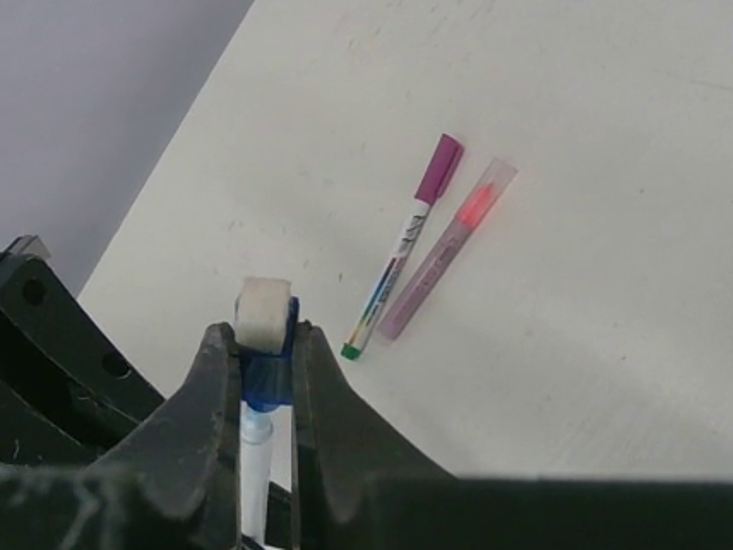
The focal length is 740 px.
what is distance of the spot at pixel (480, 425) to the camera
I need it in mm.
364 millimeters
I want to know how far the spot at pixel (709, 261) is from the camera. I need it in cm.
32.5 centimeters
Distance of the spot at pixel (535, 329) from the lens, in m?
0.363 meters
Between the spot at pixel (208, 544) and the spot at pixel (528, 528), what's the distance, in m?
0.021 meters
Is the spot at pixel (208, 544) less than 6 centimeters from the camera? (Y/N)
Y
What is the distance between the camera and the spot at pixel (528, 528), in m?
0.034 meters
